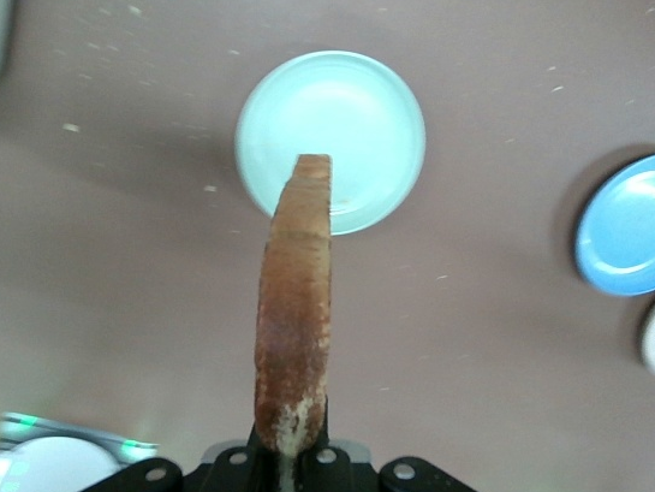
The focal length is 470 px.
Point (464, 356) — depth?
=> 679 millimeters.
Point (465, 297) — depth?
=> 636 millimeters.
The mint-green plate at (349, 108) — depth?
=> 502 millimeters.
